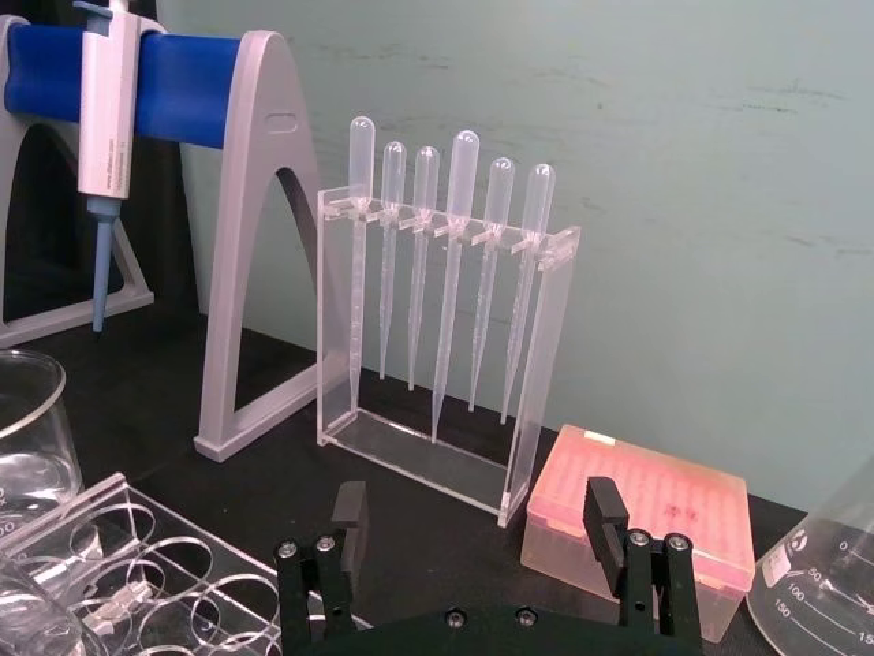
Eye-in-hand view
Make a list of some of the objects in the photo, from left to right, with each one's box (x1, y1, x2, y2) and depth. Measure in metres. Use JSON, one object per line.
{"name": "glass beaker", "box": [0, 350, 82, 537], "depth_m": 0.223}
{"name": "white micropipette", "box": [72, 0, 163, 336], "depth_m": 0.343}
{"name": "clear acrylic pipette rack", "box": [317, 118, 580, 526], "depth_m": 0.343}
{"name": "plastic transfer pipette", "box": [348, 116, 376, 407], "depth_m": 0.315}
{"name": "plastic transfer pipette", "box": [380, 141, 406, 379], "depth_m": 0.317}
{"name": "plastic transfer pipette", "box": [408, 146, 440, 390], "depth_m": 0.300}
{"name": "plastic transfer pipette", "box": [432, 130, 479, 441], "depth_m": 0.291}
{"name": "plastic transfer pipette", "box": [468, 157, 515, 411], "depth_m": 0.292}
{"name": "plastic transfer pipette", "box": [501, 164, 554, 424], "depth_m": 0.280}
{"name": "pink pipette tip box", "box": [522, 426, 755, 642], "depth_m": 0.312}
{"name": "glass beaker", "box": [747, 458, 874, 656], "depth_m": 0.263}

